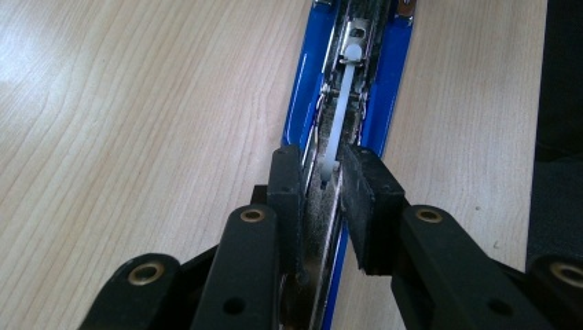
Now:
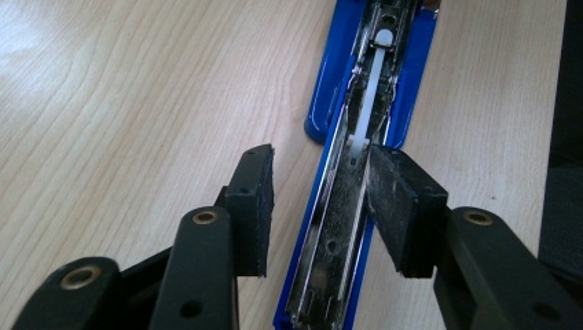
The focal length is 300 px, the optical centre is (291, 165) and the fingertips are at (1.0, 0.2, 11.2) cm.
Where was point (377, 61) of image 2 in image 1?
[347, 77]
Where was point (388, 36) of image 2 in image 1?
[357, 50]
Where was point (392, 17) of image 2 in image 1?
[362, 29]
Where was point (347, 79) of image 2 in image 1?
[316, 98]
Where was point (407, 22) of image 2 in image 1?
[378, 34]
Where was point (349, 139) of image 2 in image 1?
[319, 162]
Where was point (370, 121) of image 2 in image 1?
[340, 141]
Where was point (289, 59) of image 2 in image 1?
[264, 77]
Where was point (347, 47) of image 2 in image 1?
[319, 62]
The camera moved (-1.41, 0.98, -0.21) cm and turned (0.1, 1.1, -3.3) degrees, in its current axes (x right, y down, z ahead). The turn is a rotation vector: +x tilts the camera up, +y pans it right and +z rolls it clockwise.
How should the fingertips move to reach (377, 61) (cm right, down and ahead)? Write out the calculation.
Match in image 1: (347, 77)
Lens distortion: small
Without the rotation = (347, 77) rotated by (-0.1, -1.1, 3.3) degrees = (346, 81)
Parallax in x = 346 − 377 = -31 px
Pixels from centre = 346 − 291 = 55 px
Depth = (focal length × move right − pixels from centre × move ahead) / parallax = (300 × (-1.41) − 55 × (-0.21)) / (-31) = (-423 − (-11.55)) / (-31) = -411.45 / (-31) = 13.3 cm
Right of the camera = (x − centre x) × depth / focal length = (377 − 291) × 13.3 / 300 = 3.8 cm
Down from the camera = (y − centre y) × depth / focal length = (61 − 165) × 13.3 / 300 = -4.6 cm
Offset = (right, down, depth) − fingertips = (3.8, -4.6, 13.3) − (1.0, 0.2, 11.2) = (2.8, -4.8, 2.1) cm
Would the fingertips close on that exact spot? no
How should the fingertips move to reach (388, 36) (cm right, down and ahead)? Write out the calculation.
Match in image 1: (357, 50)
Lens distortion: small
Without the rotation = (357, 50) rotated by (-0.1, -1.1, 3.3) degrees = (357, 55)
Parallax in x = 357 − 388 = -31 px
Pixels from centre = 357 − 291 = 66 px
Depth = (focal length × move right − pixels from centre × move ahead) / parallax = (300 × (-1.41) − 66 × (-0.21)) / (-31) = (-423 − (-13.86)) / (-31) = -409.14 / (-31) = 13.2 cm
Right of the camera = (x − centre x) × depth / focal length = (388 − 291) × 13.2 / 300 = 4.3 cm
Down from the camera = (y − centre y) × depth / focal length = (36 − 165) × 13.2 / 300 = -5.7 cm
Offset = (right, down, depth) − fingertips = (4.3, -5.7, 13.2) − (1.0, 0.2, 11.2) = (3.3, -5.9, 2.0) cm
Would the fingertips close on that exact spot? no
